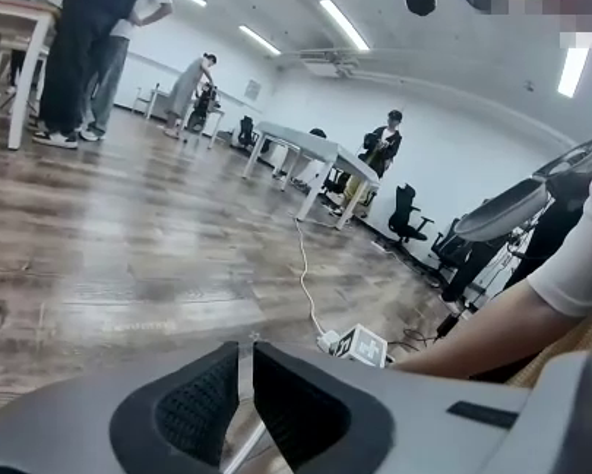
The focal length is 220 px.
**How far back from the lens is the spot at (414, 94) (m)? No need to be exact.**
about 3.9 m

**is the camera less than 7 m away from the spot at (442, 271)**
yes

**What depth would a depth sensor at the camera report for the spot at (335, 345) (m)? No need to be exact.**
about 0.4 m

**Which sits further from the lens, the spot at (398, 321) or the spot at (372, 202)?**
the spot at (372, 202)

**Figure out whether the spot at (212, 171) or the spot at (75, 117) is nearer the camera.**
the spot at (75, 117)

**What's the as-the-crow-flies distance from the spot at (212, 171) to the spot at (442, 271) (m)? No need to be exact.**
about 3.8 m

